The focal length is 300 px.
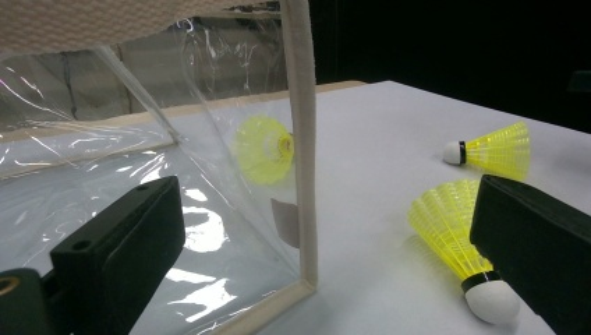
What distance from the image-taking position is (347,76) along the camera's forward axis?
1.235 m

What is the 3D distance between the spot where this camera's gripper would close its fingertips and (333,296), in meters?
0.103

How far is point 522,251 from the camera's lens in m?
0.074

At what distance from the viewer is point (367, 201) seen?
0.276 meters

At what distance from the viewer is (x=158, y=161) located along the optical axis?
309 millimetres

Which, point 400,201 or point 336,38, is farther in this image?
point 336,38

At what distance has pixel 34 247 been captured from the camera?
0.200 meters

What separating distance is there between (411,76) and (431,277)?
0.928 metres

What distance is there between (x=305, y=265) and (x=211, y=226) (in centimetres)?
8.5

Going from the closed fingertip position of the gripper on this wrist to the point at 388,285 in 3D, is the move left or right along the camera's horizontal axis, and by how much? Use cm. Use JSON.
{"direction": "right", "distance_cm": 5.0}

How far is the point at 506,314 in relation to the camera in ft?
0.549

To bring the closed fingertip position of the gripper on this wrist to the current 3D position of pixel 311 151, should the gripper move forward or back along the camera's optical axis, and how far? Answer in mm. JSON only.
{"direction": "forward", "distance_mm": 36}

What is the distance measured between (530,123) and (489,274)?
1.535 feet

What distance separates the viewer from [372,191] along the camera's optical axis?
291 millimetres

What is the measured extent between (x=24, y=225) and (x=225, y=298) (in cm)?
16.5

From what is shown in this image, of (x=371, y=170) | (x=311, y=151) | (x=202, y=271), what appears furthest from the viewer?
(x=371, y=170)

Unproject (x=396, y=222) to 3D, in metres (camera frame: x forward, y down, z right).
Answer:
(0.252, 0.046, 0.085)

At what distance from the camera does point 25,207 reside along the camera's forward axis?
9.17 inches

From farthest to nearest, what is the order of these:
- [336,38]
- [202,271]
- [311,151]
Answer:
[336,38] > [202,271] > [311,151]

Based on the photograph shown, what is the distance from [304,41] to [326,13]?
1236 millimetres

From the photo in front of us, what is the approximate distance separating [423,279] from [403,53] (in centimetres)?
96.3

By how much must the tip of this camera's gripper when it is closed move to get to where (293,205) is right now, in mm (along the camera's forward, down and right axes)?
(53, 15, -11)

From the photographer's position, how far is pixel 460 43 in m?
0.847

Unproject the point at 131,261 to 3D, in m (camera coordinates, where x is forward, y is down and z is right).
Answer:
(0.063, 0.020, -0.034)

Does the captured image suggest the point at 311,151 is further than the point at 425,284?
No

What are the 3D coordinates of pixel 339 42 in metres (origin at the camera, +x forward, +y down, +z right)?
(1.227, -0.507, 0.182)

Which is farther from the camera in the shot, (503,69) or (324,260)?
(503,69)
